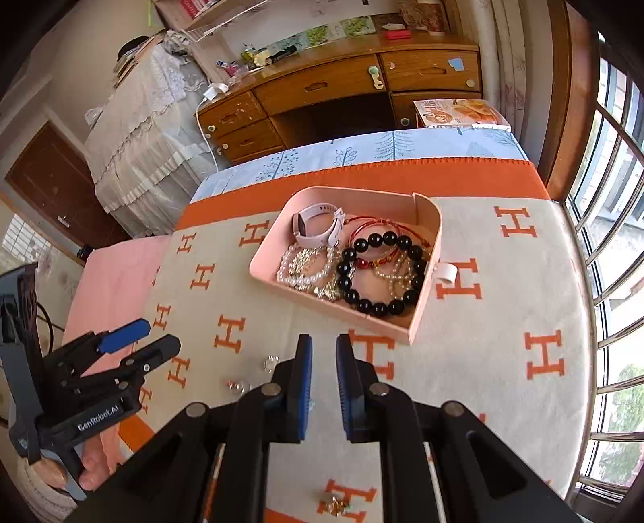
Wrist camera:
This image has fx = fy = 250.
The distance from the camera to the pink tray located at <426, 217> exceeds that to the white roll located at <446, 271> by 0.039 metres.
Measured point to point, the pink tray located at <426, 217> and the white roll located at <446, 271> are 0.069 metres apart.
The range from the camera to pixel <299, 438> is 0.066 metres.
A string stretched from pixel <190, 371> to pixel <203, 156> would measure 1.178 metres.
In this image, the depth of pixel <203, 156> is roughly 1.066 metres.
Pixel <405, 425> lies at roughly 0.060 metres from the camera.
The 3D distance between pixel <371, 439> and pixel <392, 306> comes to 0.160 metres.
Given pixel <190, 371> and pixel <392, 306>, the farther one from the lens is pixel <190, 371>.
